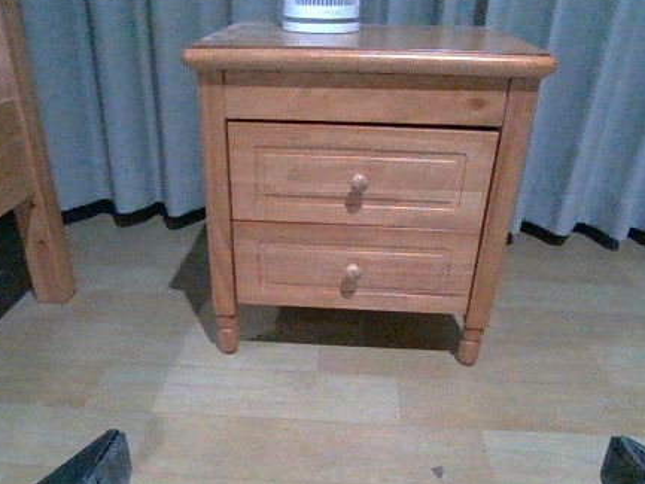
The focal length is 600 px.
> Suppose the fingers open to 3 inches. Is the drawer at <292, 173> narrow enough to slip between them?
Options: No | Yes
No
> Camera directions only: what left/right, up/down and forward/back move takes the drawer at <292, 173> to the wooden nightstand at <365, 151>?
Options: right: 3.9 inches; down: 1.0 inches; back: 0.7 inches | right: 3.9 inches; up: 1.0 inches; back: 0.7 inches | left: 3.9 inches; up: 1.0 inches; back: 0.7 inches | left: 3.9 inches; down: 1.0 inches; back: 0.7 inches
right: 3.9 inches; up: 1.0 inches; back: 0.7 inches
